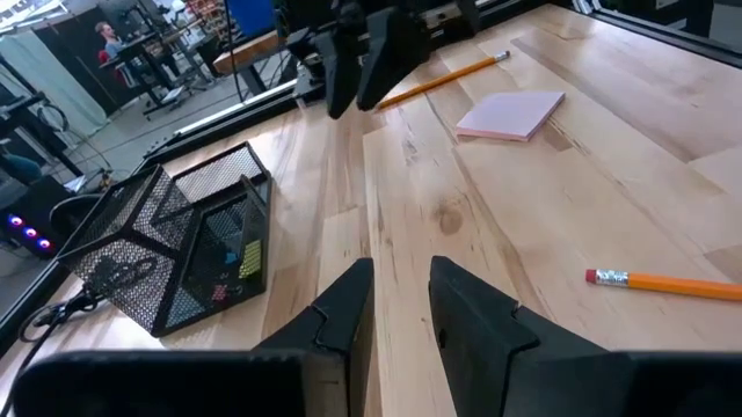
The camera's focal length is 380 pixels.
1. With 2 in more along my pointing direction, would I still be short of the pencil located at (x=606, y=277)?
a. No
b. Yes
b
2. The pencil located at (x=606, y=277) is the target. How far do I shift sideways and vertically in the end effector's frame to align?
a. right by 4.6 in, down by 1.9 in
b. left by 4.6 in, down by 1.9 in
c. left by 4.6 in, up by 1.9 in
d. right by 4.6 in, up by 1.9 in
a
